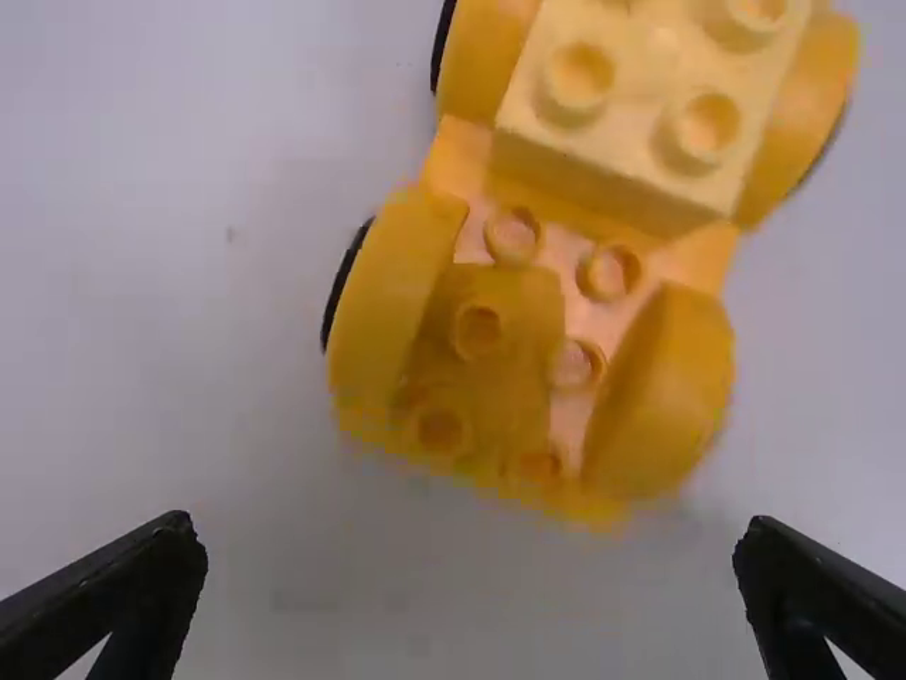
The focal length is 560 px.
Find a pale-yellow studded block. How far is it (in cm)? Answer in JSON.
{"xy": [633, 112], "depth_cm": 6.8}
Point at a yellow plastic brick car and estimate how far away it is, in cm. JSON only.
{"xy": [527, 333], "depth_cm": 8.4}
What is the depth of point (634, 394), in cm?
7.9
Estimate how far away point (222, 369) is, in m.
0.108
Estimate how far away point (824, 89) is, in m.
0.073
